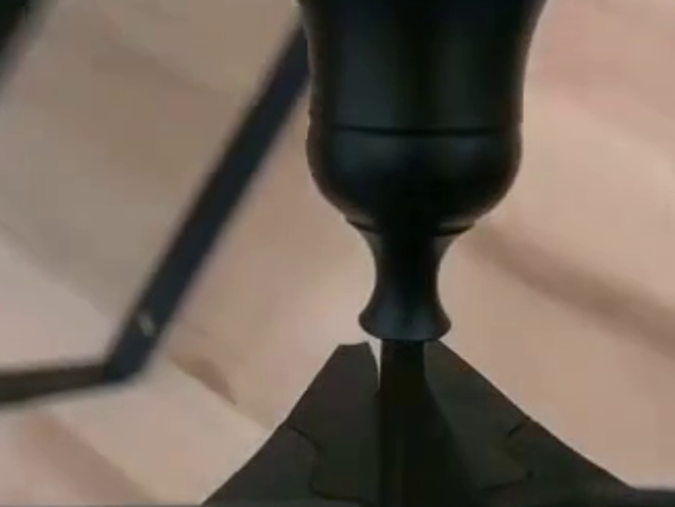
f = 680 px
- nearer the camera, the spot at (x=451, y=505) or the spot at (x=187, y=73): the spot at (x=451, y=505)
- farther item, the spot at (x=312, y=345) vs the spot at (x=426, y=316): the spot at (x=312, y=345)
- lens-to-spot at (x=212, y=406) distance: 23.5 cm
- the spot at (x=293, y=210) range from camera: 23.3 cm
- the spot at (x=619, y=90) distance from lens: 20.6 cm
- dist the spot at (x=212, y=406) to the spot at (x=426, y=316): 16.2 cm
